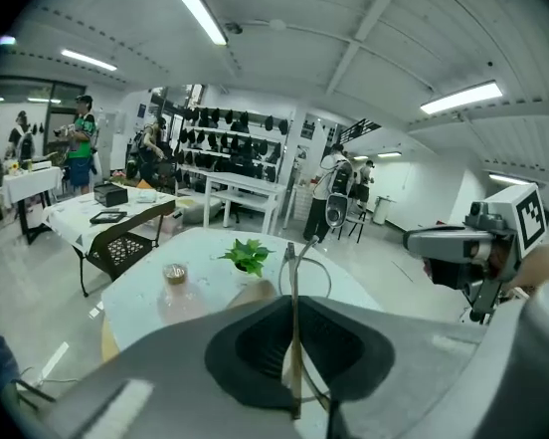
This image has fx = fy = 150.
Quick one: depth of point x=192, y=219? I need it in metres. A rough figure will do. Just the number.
1.9
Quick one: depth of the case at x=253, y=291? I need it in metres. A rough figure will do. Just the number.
0.2
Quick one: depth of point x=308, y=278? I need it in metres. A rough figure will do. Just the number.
0.4
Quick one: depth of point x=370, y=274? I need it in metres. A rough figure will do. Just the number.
1.7
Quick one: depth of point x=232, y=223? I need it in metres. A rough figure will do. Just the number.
2.3
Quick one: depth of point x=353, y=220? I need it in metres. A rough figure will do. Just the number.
2.5
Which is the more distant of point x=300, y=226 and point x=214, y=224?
point x=300, y=226
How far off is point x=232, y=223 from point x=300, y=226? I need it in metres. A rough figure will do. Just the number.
1.2
